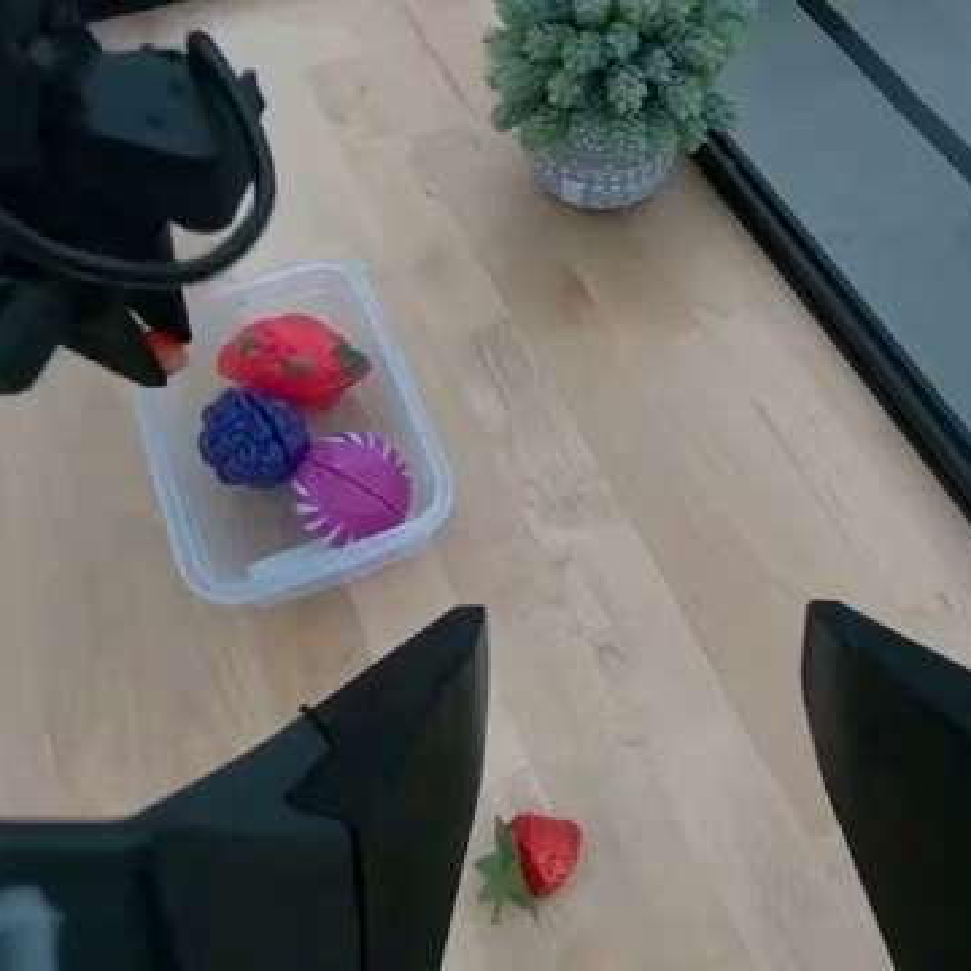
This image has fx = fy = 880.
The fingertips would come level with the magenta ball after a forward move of 27 centimeters.
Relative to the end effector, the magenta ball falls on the left.
